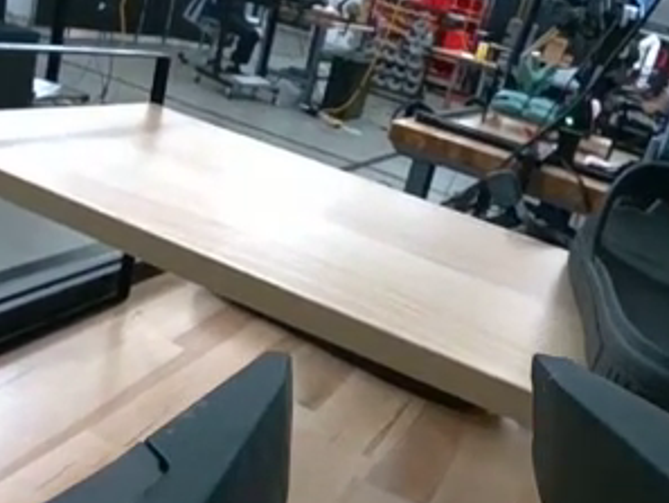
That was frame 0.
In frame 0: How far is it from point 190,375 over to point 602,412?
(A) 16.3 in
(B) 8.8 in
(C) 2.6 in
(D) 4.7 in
A
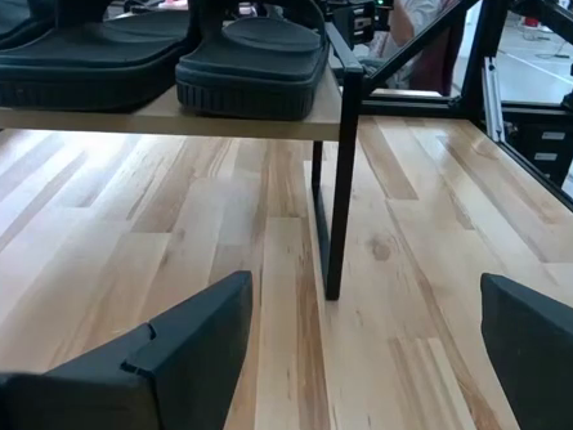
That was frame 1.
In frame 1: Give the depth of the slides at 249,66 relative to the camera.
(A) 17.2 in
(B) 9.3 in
B
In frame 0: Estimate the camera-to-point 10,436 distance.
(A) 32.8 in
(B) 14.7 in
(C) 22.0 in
B
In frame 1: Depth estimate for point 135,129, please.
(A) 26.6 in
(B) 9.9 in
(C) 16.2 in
B
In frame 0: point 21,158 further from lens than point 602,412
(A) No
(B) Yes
B
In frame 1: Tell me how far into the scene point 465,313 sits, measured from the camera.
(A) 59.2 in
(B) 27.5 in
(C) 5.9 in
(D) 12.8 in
D
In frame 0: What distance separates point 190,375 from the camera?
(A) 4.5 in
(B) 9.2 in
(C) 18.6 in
C
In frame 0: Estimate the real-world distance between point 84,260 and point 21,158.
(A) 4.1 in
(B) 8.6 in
B
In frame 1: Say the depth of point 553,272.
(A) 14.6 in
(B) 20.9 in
A
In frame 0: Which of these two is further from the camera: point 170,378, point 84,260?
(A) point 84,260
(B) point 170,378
A
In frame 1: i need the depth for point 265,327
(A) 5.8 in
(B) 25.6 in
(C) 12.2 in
C
